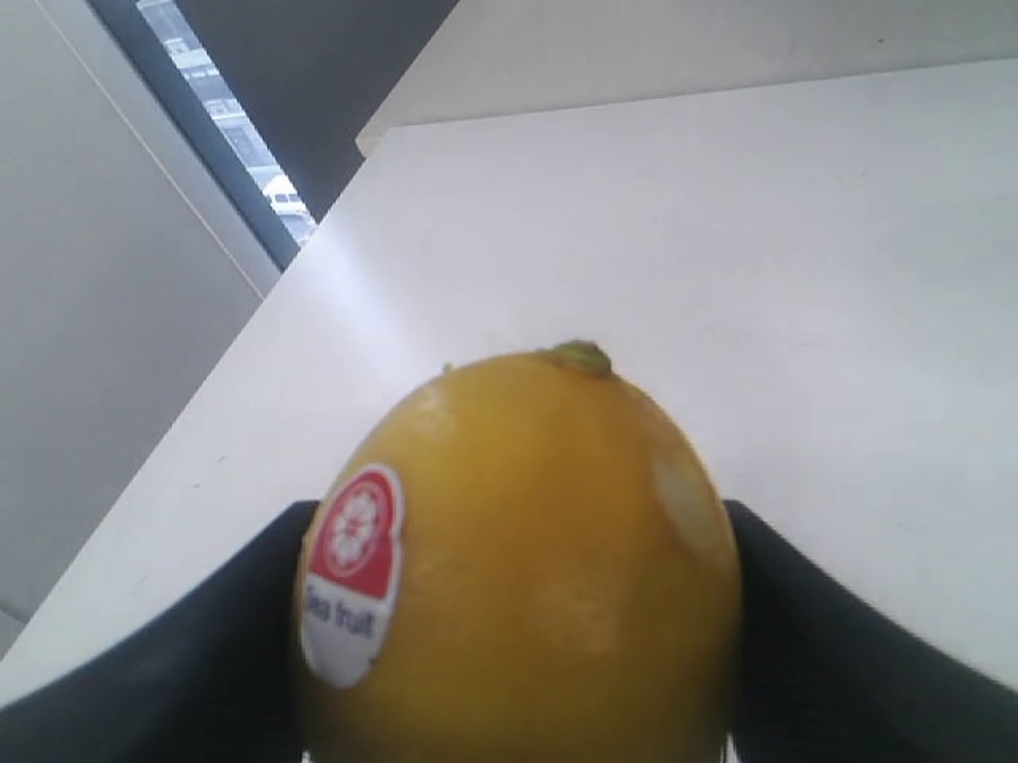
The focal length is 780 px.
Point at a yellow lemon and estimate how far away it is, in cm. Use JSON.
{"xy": [517, 595], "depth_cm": 7.9}
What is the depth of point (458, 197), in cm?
74.6
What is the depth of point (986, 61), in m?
0.595
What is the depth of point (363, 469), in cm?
9.3
